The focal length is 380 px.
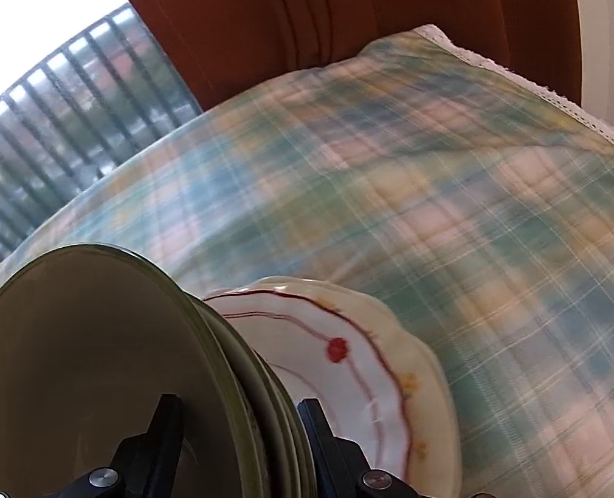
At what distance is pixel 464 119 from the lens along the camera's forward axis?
349 mm

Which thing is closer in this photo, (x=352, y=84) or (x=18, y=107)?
(x=352, y=84)

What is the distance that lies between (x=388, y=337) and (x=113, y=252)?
0.129 meters

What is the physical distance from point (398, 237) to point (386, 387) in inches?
5.53

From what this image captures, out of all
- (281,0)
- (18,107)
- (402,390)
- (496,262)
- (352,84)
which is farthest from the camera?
(18,107)

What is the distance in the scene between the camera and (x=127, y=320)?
0.372 feet

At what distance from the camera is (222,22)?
44.3 cm

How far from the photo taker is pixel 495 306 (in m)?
0.211

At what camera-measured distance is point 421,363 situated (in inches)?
6.32

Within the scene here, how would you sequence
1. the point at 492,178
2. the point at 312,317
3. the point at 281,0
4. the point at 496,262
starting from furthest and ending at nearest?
the point at 281,0
the point at 492,178
the point at 496,262
the point at 312,317

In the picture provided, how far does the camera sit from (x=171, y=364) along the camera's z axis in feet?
0.369

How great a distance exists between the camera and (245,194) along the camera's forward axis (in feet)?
1.186

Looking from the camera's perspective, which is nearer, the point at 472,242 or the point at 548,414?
the point at 548,414

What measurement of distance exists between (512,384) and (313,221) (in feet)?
0.634

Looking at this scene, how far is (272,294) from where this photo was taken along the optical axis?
0.197m

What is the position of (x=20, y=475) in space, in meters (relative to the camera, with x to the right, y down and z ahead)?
(-0.111, 0.087, 0.095)

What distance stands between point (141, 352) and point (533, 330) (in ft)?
0.691

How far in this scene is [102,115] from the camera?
171.8cm

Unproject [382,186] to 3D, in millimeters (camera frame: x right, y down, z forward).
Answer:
(63, -53, 306)

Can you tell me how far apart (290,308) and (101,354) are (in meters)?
0.097

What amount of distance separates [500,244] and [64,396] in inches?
10.66

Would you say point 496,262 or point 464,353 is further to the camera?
point 496,262

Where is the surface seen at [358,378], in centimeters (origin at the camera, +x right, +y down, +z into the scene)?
(2.4, 5.6, 15.9)
